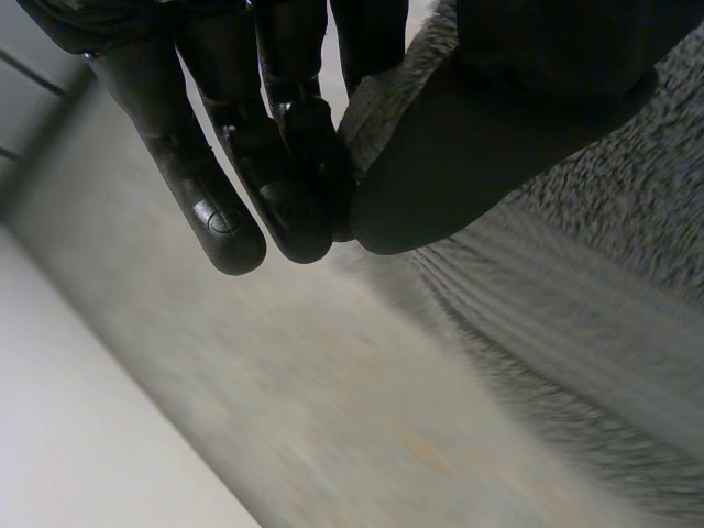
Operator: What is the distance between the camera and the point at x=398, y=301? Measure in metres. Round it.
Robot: 0.62 metres
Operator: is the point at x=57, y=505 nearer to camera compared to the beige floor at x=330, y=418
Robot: yes
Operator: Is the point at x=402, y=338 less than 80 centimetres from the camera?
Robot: yes
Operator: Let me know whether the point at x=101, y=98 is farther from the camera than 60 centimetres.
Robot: yes
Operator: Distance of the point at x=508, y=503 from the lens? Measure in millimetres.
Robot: 492 millimetres
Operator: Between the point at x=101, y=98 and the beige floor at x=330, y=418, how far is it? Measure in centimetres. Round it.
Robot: 105 centimetres
